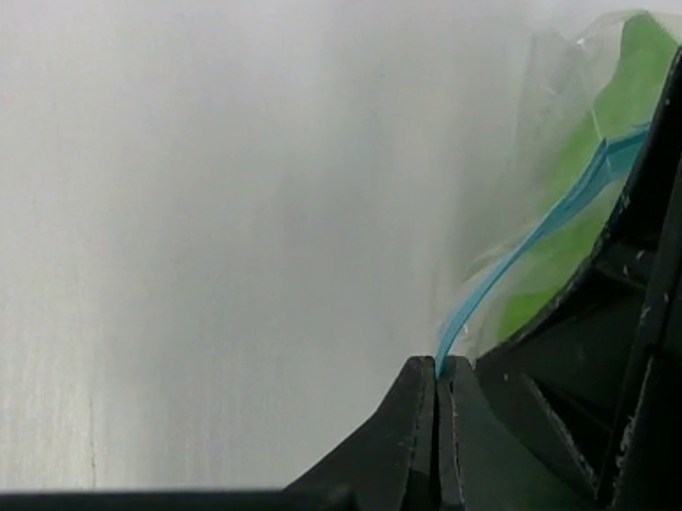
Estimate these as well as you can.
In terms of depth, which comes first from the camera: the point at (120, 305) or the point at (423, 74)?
the point at (120, 305)
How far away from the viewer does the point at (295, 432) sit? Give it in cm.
19.4 centimeters
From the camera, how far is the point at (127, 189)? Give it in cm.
19.6 centimeters
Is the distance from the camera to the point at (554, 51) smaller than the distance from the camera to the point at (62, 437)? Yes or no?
no
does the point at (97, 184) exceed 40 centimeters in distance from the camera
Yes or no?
no
